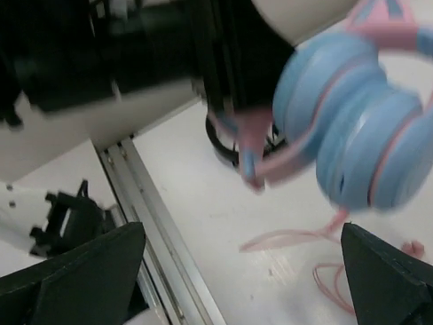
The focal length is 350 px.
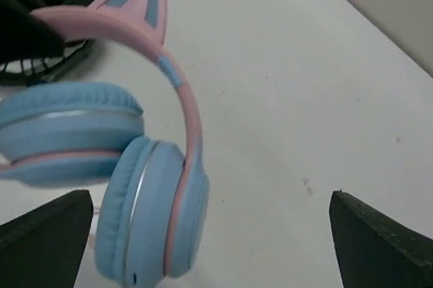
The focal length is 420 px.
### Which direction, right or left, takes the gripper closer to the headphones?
left

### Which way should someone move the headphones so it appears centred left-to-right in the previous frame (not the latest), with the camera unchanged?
left

